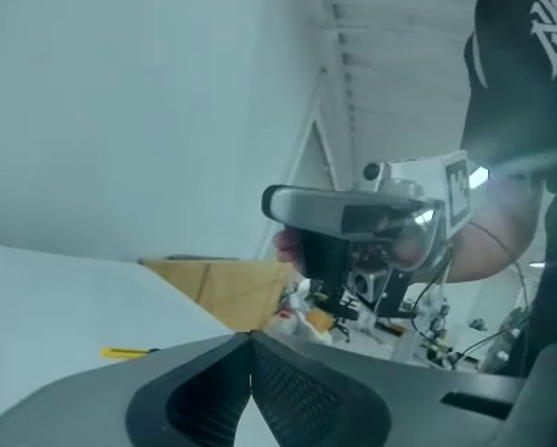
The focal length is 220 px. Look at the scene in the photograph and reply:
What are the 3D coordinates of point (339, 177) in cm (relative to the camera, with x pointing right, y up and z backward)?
(112.2, 83.2, -393.5)

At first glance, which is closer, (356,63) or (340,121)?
(356,63)

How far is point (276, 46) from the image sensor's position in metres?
1.03

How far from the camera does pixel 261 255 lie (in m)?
1.65

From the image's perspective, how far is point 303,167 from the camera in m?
2.51

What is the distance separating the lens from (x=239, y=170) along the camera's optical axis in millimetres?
1099

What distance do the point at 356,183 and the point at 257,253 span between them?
3416mm

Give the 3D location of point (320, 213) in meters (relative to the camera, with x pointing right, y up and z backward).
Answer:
(0.036, 0.008, -0.184)

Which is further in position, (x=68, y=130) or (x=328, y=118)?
(x=328, y=118)

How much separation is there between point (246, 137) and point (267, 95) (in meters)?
0.30

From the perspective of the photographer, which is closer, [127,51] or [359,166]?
[127,51]

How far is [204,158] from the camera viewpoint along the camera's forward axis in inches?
33.28

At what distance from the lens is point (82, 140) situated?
40.2 centimetres

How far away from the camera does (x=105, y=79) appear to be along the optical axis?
0.40 meters

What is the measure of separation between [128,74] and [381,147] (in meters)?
3.15

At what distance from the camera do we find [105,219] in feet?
1.72

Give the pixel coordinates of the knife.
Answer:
[129,351]

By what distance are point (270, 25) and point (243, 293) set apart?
156.8cm
